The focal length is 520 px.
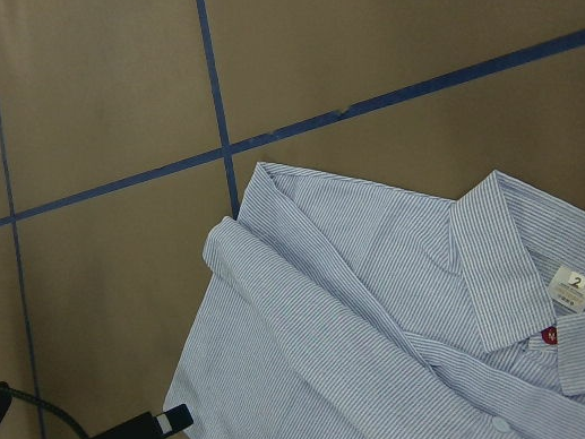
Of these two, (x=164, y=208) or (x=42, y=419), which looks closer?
(x=164, y=208)

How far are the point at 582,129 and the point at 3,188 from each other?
70.4 centimetres

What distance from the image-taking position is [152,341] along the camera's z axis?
573mm

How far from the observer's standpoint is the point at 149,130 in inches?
22.15

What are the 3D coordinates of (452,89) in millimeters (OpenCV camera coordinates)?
(117, -95, 382)

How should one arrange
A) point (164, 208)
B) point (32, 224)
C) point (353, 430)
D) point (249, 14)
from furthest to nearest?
point (32, 224) → point (164, 208) → point (249, 14) → point (353, 430)

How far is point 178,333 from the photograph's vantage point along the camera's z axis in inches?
21.66

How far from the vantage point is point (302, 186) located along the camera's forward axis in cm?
45.3

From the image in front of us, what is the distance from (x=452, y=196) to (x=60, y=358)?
538 mm

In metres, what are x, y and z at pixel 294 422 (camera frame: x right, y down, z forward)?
(0.002, 0.179, 0.461)

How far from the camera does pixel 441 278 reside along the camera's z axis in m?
0.386

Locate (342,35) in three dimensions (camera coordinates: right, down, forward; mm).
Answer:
(41, -151, 430)

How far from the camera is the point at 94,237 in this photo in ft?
2.043

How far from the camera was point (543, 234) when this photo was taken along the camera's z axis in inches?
13.81

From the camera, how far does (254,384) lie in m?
0.484

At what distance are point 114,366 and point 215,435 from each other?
0.552ft

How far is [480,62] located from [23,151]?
58.9 cm

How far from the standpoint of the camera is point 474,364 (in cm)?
37.7

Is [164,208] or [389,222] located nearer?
[389,222]

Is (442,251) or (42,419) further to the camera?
(42,419)

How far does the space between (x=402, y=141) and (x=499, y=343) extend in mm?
165

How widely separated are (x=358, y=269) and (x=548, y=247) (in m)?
0.142

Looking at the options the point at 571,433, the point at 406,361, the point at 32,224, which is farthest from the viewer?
the point at 32,224
